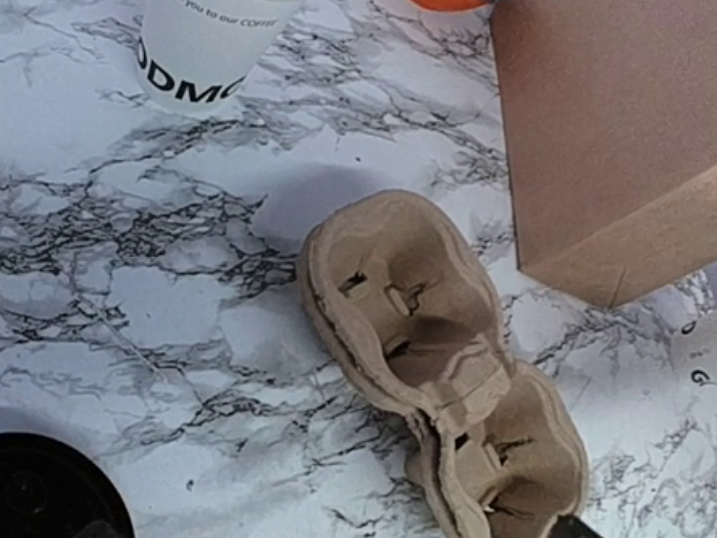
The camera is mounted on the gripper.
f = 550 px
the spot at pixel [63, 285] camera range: 0.23 metres
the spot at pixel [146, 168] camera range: 0.27 metres
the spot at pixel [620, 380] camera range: 0.43 metres
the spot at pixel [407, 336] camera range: 0.31 metres
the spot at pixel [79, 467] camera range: 0.19 metres
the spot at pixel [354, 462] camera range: 0.28 metres
